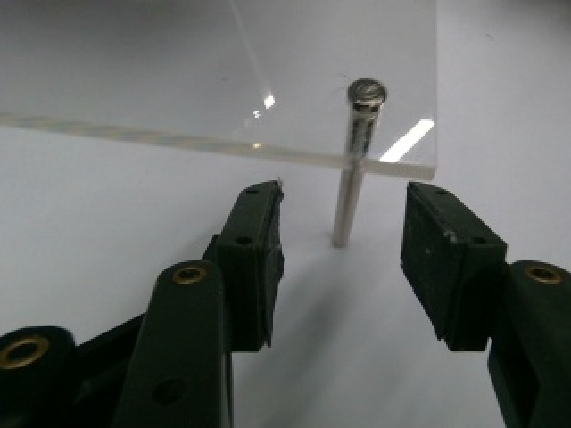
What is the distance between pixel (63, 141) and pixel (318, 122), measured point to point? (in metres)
0.094 metres
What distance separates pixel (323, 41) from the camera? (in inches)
7.3 inches
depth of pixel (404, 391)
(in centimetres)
11.5 centimetres
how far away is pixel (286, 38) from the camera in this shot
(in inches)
7.2 inches
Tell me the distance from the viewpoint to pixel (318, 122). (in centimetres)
16.1 centimetres
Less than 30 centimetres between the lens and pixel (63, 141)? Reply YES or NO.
YES
